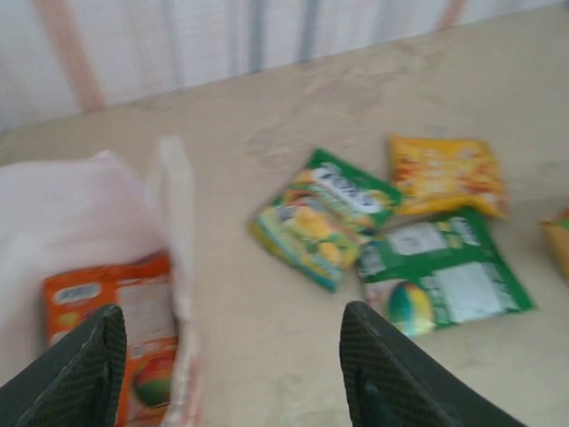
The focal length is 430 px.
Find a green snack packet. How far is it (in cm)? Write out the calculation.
Location: (433, 274)
Opposite edges: (365, 293), (501, 257)
Size in the image = √((501 − 365)² + (293 − 257)²) = 141 px
True size ≈ 16.4 cm
Distance from the camera = focal length × true size / size in the image = 430 × 16.4 / 141 = 50.0 cm
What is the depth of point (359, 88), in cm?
68.0
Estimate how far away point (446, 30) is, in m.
0.74
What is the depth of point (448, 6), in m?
0.70
